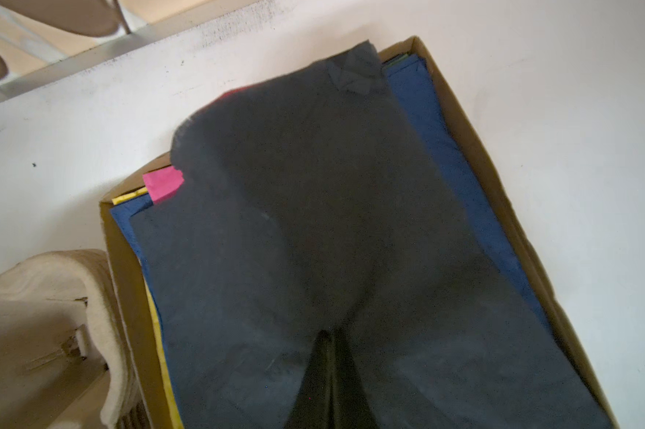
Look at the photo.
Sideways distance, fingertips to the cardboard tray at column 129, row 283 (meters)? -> From here, 0.114 m to the left.
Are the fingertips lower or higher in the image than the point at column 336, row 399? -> The fingertips are higher in the image.
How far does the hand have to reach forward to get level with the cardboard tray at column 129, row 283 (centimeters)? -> 4.2 cm.
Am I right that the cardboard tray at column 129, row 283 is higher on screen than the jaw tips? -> Yes.
